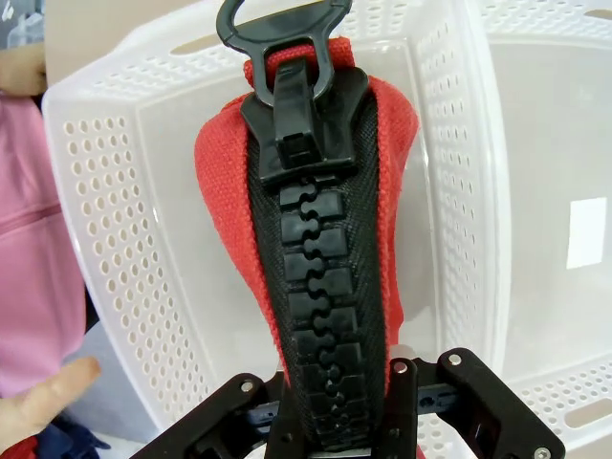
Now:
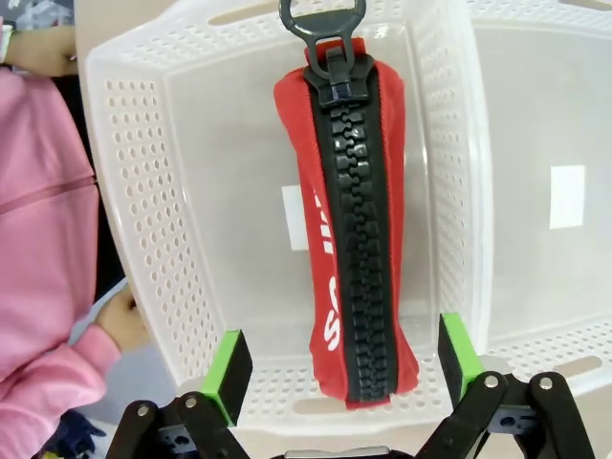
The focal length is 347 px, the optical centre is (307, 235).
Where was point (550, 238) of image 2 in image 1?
[568, 276]
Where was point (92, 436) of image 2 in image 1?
[97, 449]
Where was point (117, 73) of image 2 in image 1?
[78, 112]
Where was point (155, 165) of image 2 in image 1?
[128, 213]
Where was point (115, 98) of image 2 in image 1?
[77, 142]
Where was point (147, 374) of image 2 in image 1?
hidden
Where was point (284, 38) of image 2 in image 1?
hidden
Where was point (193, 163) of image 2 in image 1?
[170, 206]
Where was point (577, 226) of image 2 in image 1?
[596, 263]
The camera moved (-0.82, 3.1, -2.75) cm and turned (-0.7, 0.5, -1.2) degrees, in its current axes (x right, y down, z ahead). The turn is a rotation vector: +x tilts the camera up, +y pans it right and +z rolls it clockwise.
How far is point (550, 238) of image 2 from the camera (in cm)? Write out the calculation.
Same point in image 1: (568, 276)
Lens distortion: too large to triangulate
Estimated depth ≈ 23.3 cm
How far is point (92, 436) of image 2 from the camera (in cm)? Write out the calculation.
Same point in image 1: (97, 449)
Lens distortion: too large to triangulate
Estimated depth ≈ 202.6 cm
